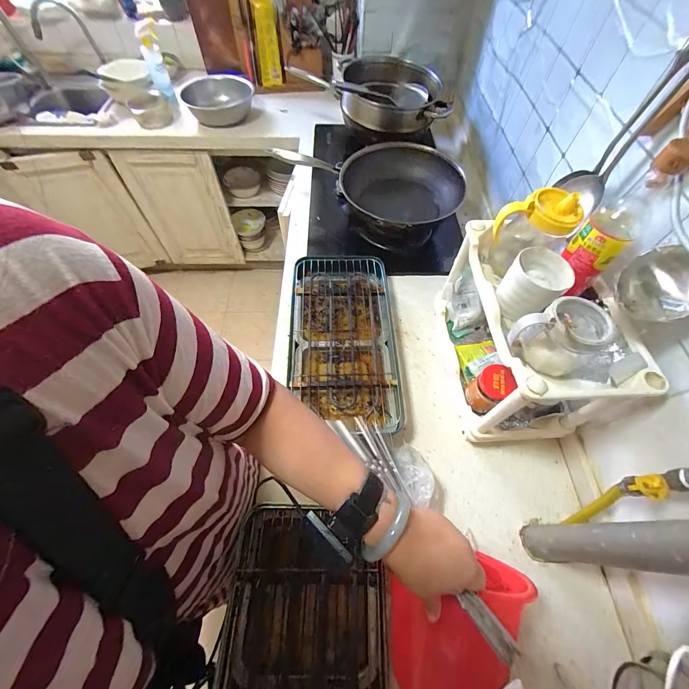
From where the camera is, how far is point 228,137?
126.6 cm

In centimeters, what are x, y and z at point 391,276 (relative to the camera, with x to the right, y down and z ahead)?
(12.8, -18.4, 86.0)

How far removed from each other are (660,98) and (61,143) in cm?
190.1

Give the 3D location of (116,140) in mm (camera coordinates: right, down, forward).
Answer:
(-960, -860, 1331)

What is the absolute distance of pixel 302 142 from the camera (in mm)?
1378

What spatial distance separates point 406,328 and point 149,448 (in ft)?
2.000

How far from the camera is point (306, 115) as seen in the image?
1349 millimetres

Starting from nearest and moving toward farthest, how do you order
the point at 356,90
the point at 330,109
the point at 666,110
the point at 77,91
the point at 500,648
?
the point at 500,648 < the point at 666,110 < the point at 356,90 < the point at 330,109 < the point at 77,91

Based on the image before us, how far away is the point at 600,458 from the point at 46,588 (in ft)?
2.388

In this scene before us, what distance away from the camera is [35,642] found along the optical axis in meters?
0.200

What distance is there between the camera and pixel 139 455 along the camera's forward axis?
0.235m

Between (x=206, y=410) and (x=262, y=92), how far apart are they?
169.4 cm

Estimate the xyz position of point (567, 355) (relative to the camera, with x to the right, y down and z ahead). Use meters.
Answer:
(0.302, 0.015, 0.429)

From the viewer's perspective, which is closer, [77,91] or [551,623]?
[551,623]

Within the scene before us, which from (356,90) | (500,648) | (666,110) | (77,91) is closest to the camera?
(500,648)

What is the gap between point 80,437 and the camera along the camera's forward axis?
0.200m

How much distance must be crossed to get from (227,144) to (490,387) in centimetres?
135.6

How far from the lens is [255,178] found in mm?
1704

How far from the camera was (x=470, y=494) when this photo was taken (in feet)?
1.908

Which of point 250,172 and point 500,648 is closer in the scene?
point 500,648

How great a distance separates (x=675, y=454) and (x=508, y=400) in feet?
0.773

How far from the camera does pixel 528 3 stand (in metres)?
0.769

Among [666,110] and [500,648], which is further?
[666,110]
